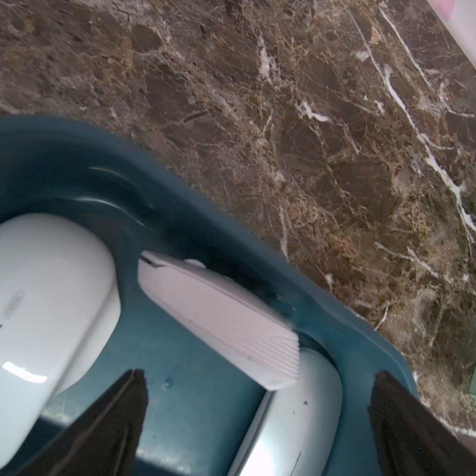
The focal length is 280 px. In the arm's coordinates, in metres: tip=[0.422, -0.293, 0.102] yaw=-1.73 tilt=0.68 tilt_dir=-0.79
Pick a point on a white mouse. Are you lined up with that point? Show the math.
White mouse: at (9, 331)
Spot straight below the gripper: (229, 357)
Error right in the image ≈ -0.082 m
Error up in the image ≈ 0.014 m
Image right, in the arm's axes = (cos(yaw), sin(yaw)) = (cos(-1.73), sin(-1.73)) = (-0.159, -0.987)
Image up, in the arm's axes = (-sin(yaw), cos(yaw)) = (0.987, -0.159)
Move = error right × image right + error up × image up = -0.082 × (-0.159, -0.987) + 0.014 × (0.987, -0.159) = (0.027, 0.079) m
Goal = tip + move = (0.422, -0.293) + (0.027, 0.079) = (0.449, -0.214) m
Length of the move = √(0.027² + 0.079²) = 0.083 m
Lined up (within 0.02 m)? 0.083 ≥ 0.02, so no
